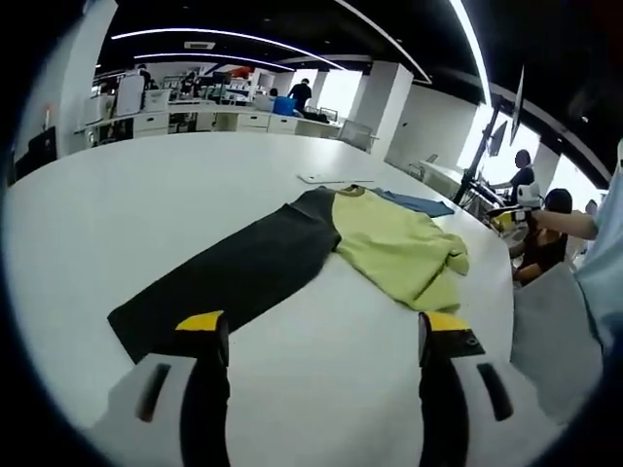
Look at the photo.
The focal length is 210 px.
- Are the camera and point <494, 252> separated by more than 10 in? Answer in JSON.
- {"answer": true}
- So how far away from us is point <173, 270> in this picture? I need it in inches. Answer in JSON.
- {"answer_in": 7.2}
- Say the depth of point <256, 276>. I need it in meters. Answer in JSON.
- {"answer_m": 0.220}
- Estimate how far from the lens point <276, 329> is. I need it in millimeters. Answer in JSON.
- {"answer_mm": 175}
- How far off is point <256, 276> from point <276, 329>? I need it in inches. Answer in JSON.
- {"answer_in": 2.7}
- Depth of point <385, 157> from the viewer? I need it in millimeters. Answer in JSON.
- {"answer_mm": 4605}
